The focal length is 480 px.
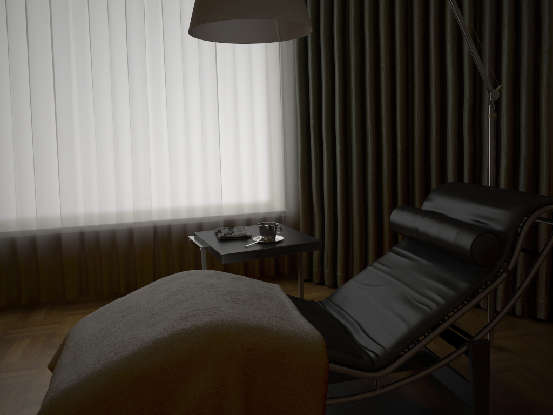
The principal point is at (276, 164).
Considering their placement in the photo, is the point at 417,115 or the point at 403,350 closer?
the point at 403,350

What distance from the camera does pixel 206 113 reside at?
10.2ft

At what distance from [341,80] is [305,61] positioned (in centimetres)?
32

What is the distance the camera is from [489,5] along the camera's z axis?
2.56 metres

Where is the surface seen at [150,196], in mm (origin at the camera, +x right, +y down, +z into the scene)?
(-808, 208, 3069)

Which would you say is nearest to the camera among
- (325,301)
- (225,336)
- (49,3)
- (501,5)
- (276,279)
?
(225,336)

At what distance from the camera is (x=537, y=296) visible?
2529 millimetres

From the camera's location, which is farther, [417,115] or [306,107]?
[306,107]

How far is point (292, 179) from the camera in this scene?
331cm

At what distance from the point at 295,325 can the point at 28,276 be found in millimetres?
2113

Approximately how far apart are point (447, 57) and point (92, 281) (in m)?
2.54

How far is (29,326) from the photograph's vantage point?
266cm

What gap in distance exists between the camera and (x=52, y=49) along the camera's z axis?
2.86m

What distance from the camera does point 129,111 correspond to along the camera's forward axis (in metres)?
2.98

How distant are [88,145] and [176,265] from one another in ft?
3.11

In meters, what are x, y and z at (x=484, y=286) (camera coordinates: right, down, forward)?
(1.16, 0.68, 2.66)

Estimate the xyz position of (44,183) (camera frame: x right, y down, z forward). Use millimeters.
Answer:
(-1414, 118, 2902)

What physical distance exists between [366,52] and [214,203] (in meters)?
1.38

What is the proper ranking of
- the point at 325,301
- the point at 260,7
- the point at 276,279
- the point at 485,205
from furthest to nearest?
the point at 276,279 → the point at 325,301 → the point at 485,205 → the point at 260,7

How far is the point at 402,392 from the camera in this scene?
1901mm

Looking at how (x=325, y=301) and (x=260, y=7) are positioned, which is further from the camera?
(x=325, y=301)

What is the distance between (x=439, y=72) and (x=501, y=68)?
1.09ft

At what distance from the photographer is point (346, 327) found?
177 cm
